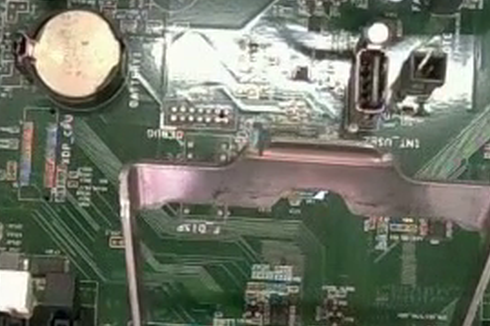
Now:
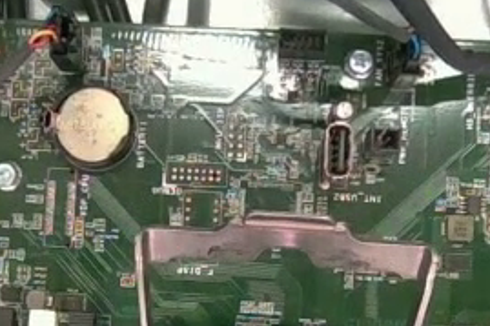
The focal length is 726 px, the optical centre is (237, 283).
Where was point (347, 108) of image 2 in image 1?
[382, 30]
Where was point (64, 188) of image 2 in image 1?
[43, 131]
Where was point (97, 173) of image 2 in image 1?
[82, 114]
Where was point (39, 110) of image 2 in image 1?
[13, 38]
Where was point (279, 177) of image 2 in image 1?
[299, 117]
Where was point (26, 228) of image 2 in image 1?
out of view
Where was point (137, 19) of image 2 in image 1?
out of view
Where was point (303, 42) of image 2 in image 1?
out of view
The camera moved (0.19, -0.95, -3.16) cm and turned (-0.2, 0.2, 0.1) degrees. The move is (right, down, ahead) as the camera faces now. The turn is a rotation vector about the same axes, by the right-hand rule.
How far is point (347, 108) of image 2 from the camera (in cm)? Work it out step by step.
Match in image 1: (382, 30)
Lens distortion: small
Without the rotation = (382, 30) rotated by (0.2, -0.2, -0.1) degrees = (379, 27)
Shift in y = 27 − 108 = -81 px
Pixels from centre = 27 − 283 = -256 px
Depth = (focal length × move down − pixels from centre × move ahead) ÷ shift = (726 × (-0.95) − (-256) × (-3.16)) ÷ (-81) = (-689.7 − 808.96) ÷ (-81) = -1498.66 ÷ (-81) = 18.5 cm
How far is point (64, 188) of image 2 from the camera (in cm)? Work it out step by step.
Match in image 1: (43, 131)
Lens distortion: small
Without the rotation = (43, 131) rotated by (0.2, -0.2, -0.1) degrees = (40, 129)
Shift in y = 129 − 188 = -59 px
Pixels from centre = 129 − 283 = -154 px
Depth = (focal length × move down − pixels from centre × move ahead) ÷ shift = (726 × (-0.95) − (-154) × (-3.16)) ÷ (-59) = (-689.7 − 486.64) ÷ (-59) = -1176.34 ÷ (-59) = 19.9 cm
